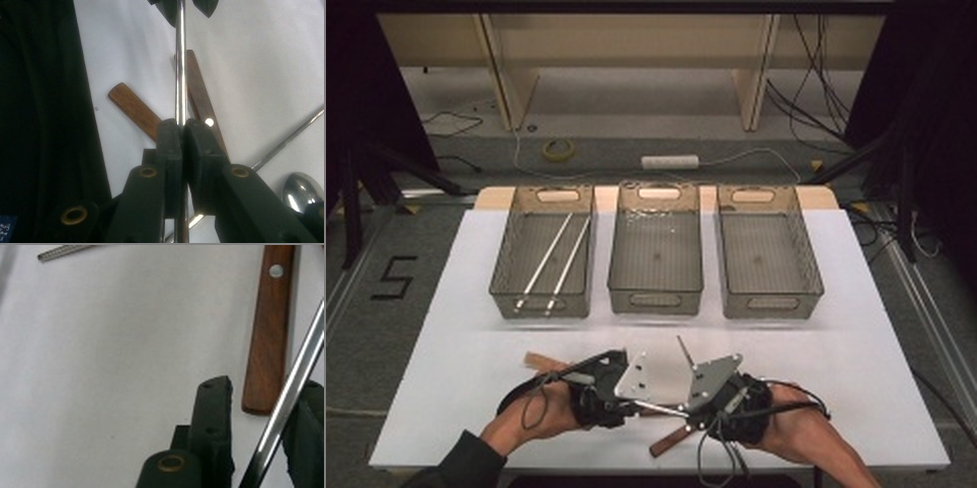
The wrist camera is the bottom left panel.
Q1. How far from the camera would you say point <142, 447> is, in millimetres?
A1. 163

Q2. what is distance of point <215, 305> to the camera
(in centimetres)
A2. 16.6

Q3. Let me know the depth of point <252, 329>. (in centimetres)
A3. 15.7

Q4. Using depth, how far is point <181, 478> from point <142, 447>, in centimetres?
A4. 9.8

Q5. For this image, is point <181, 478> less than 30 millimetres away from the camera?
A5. no

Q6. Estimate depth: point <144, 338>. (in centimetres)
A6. 17.5

